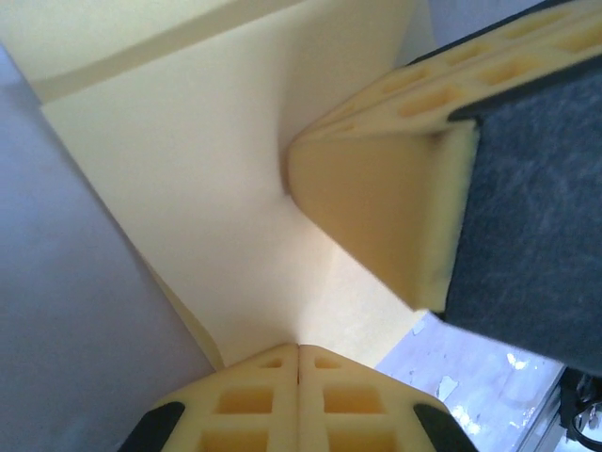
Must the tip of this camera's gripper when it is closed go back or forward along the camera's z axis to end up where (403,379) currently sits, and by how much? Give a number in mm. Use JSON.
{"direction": "forward", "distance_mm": 36}

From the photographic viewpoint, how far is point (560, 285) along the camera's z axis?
0.185 feet

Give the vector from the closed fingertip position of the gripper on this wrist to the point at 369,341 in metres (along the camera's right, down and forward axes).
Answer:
(0.022, 0.000, 0.020)

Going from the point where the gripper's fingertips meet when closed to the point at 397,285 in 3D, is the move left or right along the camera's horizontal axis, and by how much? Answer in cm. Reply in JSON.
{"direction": "right", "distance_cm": 1.7}

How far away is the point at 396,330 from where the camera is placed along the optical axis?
0.121 metres

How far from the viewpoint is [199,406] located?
6.4 cm

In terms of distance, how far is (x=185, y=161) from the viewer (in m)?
0.069

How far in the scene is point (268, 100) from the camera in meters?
0.077

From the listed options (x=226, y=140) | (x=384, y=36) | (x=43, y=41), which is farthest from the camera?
(x=384, y=36)

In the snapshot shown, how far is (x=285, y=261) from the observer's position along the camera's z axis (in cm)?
8.8

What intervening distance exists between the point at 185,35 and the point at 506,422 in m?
0.242

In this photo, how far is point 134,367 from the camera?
7.0cm

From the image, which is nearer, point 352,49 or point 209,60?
point 209,60

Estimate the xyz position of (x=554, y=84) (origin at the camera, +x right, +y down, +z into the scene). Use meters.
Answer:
(0.031, -0.017, 0.043)

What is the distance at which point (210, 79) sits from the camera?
0.226 ft

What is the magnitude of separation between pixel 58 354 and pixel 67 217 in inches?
0.92

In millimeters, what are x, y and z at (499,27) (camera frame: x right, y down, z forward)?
(44, -43, 79)

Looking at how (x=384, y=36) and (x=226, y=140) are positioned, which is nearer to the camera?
(x=226, y=140)

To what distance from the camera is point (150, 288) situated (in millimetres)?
69

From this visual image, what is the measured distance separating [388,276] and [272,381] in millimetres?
31

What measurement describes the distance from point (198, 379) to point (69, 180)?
0.156 ft

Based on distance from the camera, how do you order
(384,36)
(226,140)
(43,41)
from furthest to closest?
(384,36) → (226,140) → (43,41)

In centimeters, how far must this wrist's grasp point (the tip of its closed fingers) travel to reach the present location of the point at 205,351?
2.6

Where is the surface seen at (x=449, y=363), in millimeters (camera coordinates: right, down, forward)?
(62, 54, 149)

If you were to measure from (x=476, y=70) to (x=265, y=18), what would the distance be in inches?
1.62

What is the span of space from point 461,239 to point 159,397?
0.212 feet
